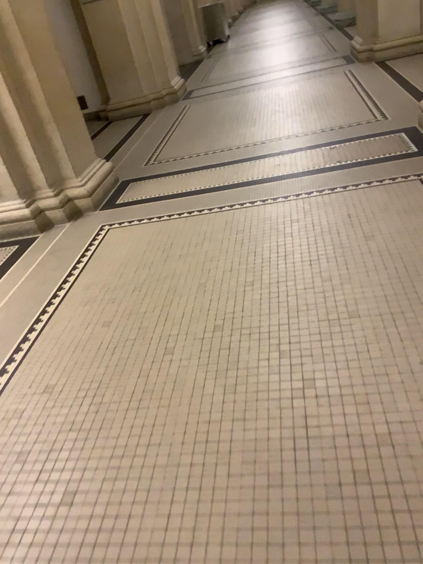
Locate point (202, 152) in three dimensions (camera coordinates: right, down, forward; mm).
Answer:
(-79, -1260, 4711)

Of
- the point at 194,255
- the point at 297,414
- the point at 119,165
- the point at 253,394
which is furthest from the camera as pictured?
the point at 119,165

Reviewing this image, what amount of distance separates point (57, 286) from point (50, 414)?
114 cm

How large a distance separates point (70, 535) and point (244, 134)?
4.27 metres

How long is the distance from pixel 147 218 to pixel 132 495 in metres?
2.35

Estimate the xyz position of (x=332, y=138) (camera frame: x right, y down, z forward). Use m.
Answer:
(1.11, -1.24, 4.19)

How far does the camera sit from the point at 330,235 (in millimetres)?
2697

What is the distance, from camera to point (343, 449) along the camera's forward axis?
149cm

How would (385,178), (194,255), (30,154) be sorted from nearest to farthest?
(194,255) < (385,178) < (30,154)

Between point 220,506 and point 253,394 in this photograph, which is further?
point 253,394

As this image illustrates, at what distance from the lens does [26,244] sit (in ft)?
12.1

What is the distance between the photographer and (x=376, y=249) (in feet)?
8.03

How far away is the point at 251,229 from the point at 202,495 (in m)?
1.86

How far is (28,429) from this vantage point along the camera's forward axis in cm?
189

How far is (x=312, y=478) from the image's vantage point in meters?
1.43

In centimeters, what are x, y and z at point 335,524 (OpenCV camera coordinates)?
(35, 70, 130)

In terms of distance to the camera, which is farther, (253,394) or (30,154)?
(30,154)

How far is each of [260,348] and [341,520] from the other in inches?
31.7

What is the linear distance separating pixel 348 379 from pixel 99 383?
105 centimetres

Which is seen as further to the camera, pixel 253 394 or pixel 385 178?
pixel 385 178

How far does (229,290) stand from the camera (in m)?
2.44

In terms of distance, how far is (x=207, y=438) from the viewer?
1.65 metres

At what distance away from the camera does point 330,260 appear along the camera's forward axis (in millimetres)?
2473
